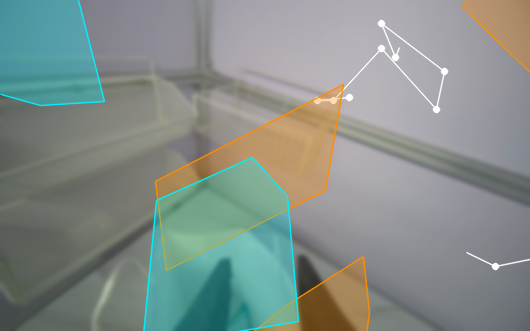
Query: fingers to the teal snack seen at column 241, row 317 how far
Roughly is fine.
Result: Around 39 cm.
